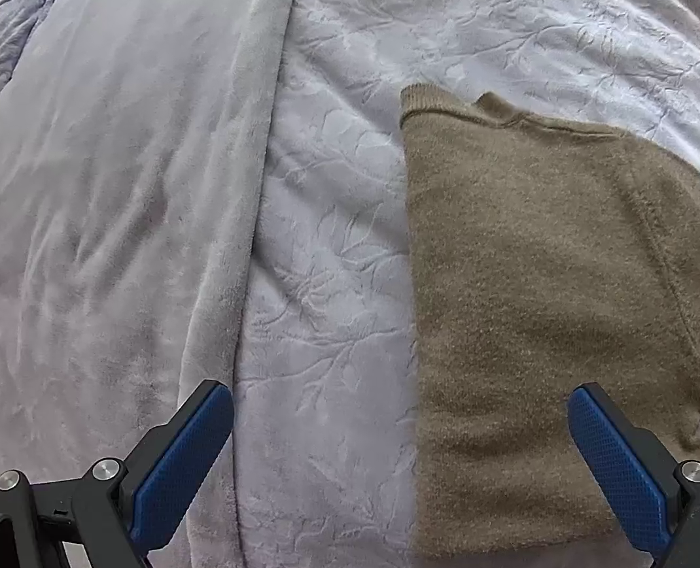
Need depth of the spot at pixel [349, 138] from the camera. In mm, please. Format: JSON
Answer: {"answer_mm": 280}
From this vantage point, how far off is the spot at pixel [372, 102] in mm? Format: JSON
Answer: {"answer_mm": 284}
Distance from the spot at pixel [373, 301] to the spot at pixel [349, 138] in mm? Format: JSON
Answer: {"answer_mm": 121}
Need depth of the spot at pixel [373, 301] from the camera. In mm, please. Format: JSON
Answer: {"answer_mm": 253}
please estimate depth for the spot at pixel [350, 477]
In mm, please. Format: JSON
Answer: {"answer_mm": 224}
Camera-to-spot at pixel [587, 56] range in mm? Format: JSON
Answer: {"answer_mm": 258}
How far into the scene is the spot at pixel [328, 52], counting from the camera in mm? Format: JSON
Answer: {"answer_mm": 299}
